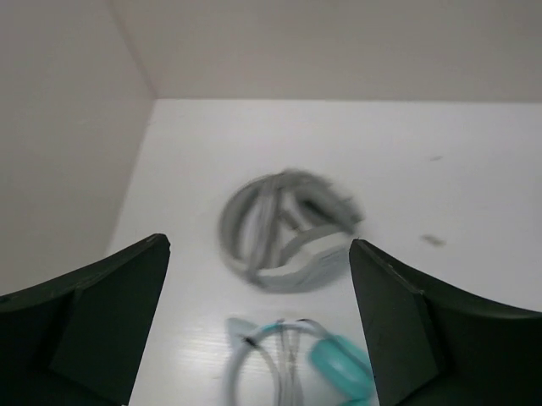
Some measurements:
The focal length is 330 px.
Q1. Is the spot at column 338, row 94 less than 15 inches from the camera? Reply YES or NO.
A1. NO.

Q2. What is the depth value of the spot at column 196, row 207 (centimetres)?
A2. Its depth is about 59.1 centimetres.

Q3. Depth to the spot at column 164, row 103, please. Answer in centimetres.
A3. I'd estimate 71.6 centimetres.

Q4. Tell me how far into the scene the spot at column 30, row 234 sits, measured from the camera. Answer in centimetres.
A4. Maybe 41.2 centimetres.

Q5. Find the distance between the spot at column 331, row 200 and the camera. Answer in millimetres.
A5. 471 millimetres or so.

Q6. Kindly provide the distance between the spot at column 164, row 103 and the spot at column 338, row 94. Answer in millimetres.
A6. Somewhere around 370 millimetres.

